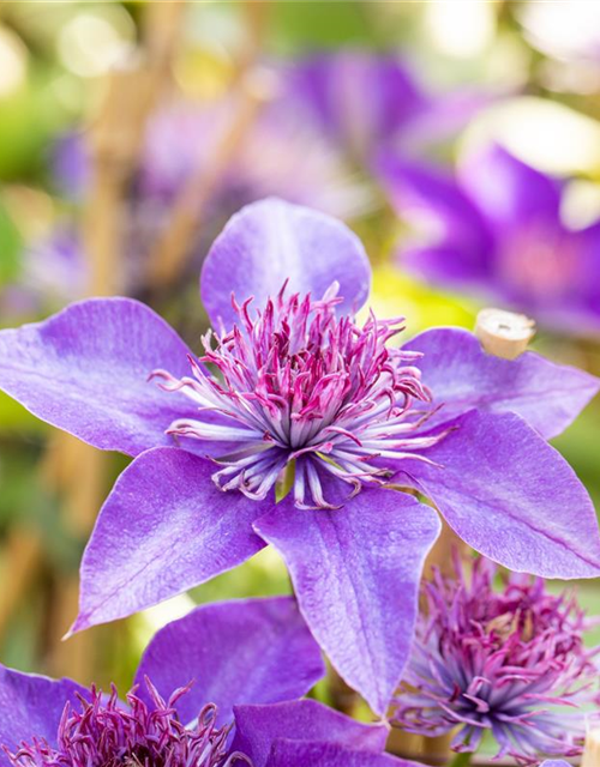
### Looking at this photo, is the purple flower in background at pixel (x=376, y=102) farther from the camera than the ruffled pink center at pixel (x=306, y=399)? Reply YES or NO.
YES

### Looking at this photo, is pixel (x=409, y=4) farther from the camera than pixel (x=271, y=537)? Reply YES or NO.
YES

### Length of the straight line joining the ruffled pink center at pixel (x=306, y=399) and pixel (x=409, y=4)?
Straight-line distance, the ruffled pink center at pixel (x=306, y=399) to pixel (x=409, y=4): 36.6cm.

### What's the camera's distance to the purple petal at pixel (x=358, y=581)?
The distance between the lens and the purple petal at pixel (x=358, y=581) is 29.1cm.

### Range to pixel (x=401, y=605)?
Looking through the camera, pixel (x=401, y=605) is about 28.5cm away.

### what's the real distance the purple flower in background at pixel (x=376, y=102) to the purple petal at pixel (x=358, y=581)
The distance from the purple flower in background at pixel (x=376, y=102) to the purple petal at pixel (x=358, y=581) is 33.9cm.

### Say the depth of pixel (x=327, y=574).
The estimated depth of pixel (x=327, y=574) from the camera is 29.3cm.

